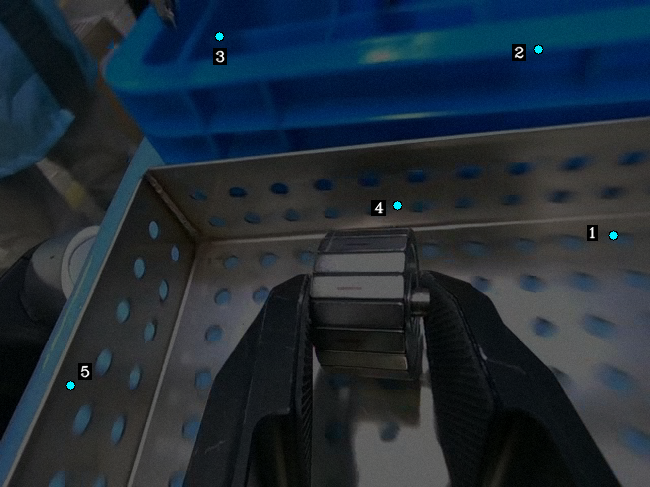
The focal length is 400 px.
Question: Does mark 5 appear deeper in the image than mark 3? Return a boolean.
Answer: false

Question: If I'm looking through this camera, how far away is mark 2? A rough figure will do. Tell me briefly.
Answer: Around 99 millimeters.

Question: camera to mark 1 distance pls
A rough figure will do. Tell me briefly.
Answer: About 130 millimeters.

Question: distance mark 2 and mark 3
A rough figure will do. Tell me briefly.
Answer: It comes to 156 millimeters.

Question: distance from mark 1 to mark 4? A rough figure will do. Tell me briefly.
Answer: Best guess: 72 millimeters.

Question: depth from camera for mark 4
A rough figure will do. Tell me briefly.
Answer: Estimated at 139 millimeters.

